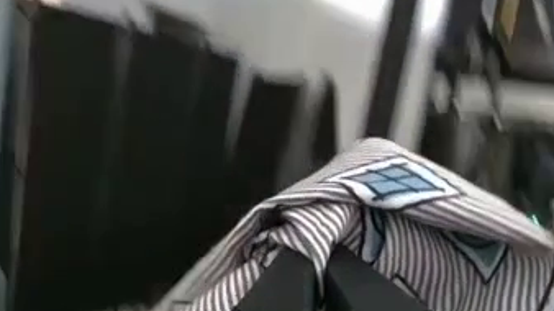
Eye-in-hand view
the grey patterned cloth near <363, 198> distance from viewpoint: 0.10 m
nearer the camera, the spot at pixel <479, 252> or the spot at pixel <385, 99>: the spot at pixel <479, 252>
camera proximity the spot at pixel <548, 59> vs the spot at pixel <333, 274>: the spot at pixel <333, 274>
straight-line distance the spot at pixel <346, 40> to the spot at pixel <333, 274>: 2.57 m
